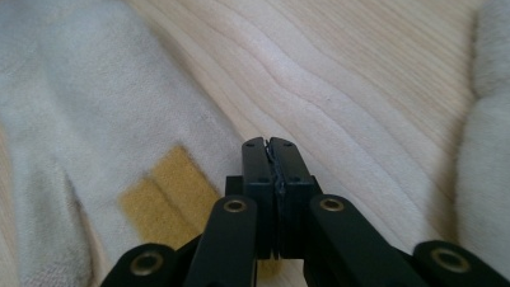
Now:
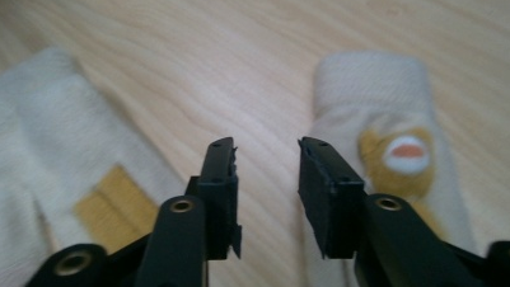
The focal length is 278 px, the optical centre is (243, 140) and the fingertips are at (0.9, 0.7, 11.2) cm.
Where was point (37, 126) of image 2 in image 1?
[66, 76]
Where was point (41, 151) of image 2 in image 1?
[73, 113]
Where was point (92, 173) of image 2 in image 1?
[143, 153]
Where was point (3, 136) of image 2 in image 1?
[22, 85]
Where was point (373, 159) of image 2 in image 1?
out of view
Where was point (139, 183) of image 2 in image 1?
[209, 175]
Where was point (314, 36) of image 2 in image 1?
out of view
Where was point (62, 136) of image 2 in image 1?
[102, 95]
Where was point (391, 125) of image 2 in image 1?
out of view
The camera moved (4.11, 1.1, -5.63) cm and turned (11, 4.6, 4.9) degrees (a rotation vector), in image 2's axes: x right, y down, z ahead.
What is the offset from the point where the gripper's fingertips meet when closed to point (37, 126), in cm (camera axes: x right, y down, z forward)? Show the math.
In image 1: (66, 76)
Lens distortion: small
With the camera's turn undone = (66, 76) rotated by (-11, -4.6, -4.9) degrees = (34, 145)
Shift in y = 145 − 126 = 19 px
Pixels from centre = 145 − 140 = 5 px
Depth = (focal length × move down − pixels from centre × move ahead) ÷ shift = (278 × 1.1 − 5 × (-5.63)) ÷ 19 = (305.8 − (-28.15)) ÷ 19 = 333.95 ÷ 19 = 17.6 cm
Right of the camera ≈ -13.2 cm
Down from the camera ≈ -0.9 cm
Offset = (right, down, depth) − fingertips = (-13.2, -0.9, 17.6) − (0.9, 0.7, 11.2) = (-14.1, -1.6, 6.4) cm
If I closed now, would that point be between the fingertips? no
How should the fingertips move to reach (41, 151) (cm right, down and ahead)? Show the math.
In image 1: (73, 113)
Lens distortion: small
With the camera's turn undone = (73, 113) rotated by (-11, -4.6, -4.9) degrees = (40, 183)
Shift in y = 183 − 151 = 32 px
Pixels from centre = 183 − 140 = 43 px
Depth = (focal length × move down − pixels from centre × move ahead) ÷ shift = (278 × 1.1 − 43 × (-5.63)) ÷ 32 = (305.8 − (-242.09)) ÷ 32 = 547.89 ÷ 32 = 17.1 cm
Right of the camera ≈ -12.6 cm
Down from the camera ≈ 0.7 cm
Offset = (right, down, depth) − fingertips = (-12.6, 0.7, 17.1) − (0.9, 0.7, 11.2) = (-13.5, 0.0, 5.9) cm
If I closed now, would that point be between the fingertips? no
